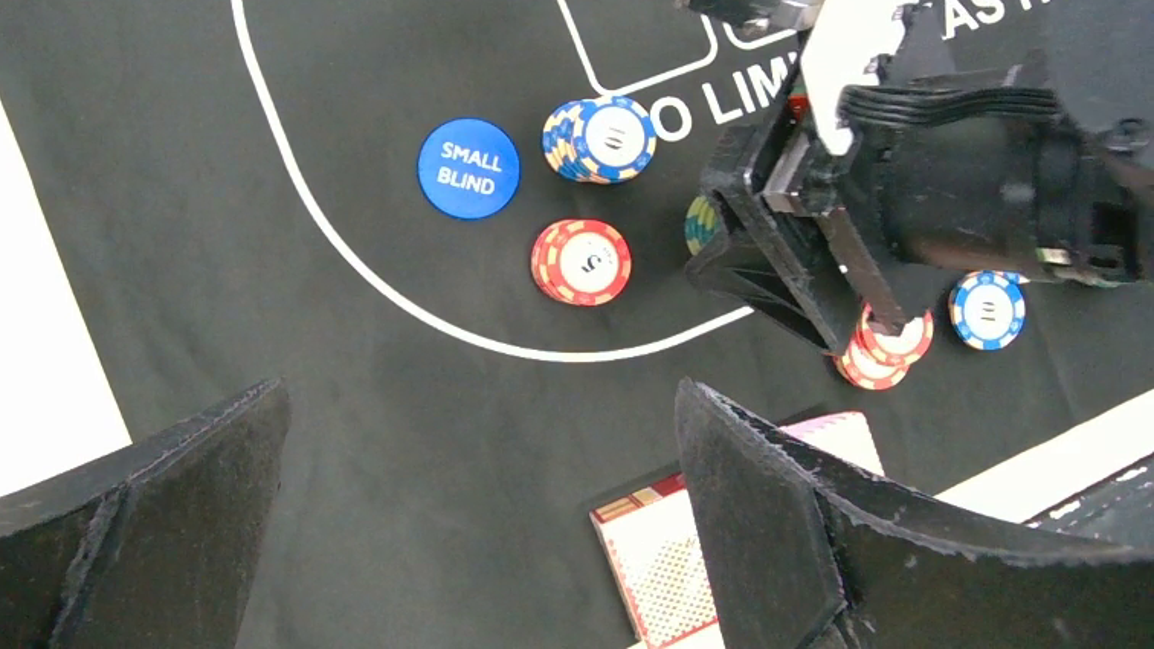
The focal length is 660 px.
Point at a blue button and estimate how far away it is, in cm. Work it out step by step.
Pixel: (467, 159)
Edges: (469, 118), (469, 219)
Apparent span = 219 - 118 = 101 px
Actual span ≈ 4.9 cm
Distance = focal length × actual span / apparent span = 660 × 4.9 / 101 = 32.0 cm
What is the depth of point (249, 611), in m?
0.293
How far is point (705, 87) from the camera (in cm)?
33.5
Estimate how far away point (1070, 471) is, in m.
0.353
